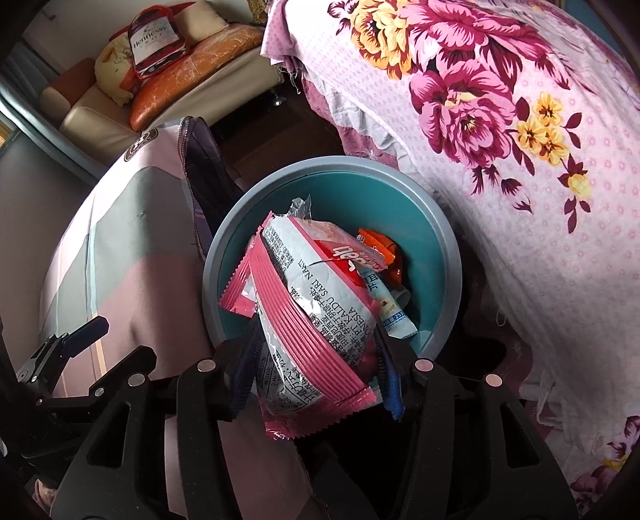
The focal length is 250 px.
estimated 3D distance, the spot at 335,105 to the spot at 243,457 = 52.1 centimeters.
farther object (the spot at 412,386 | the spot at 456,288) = The spot at 456,288.
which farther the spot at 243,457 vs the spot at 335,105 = The spot at 335,105.
